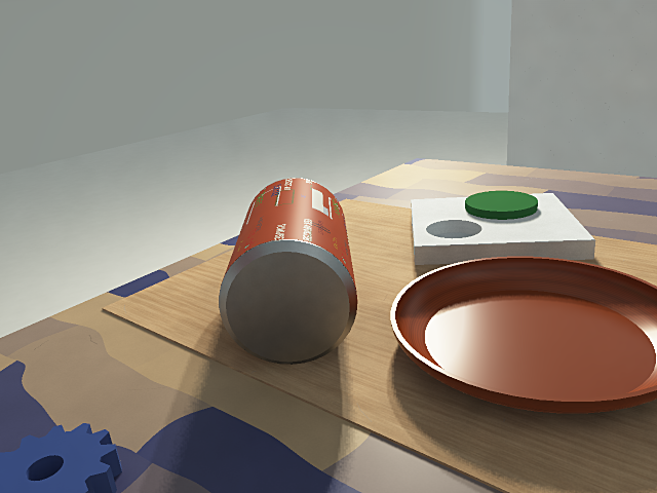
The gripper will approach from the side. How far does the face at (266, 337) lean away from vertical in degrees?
~0°
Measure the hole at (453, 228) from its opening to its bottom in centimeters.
~1.0 cm
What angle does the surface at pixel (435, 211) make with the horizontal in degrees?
~0°
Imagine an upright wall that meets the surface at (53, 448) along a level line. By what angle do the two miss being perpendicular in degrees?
~0°
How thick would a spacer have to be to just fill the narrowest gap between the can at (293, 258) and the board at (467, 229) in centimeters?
~4.7 cm
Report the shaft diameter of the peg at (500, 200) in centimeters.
~5.3 cm
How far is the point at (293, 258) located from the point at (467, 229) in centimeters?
~20.0 cm
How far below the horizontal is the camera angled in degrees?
~21°
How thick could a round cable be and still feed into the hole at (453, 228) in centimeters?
~3.9 cm
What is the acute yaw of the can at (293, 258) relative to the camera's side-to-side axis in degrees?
~89°
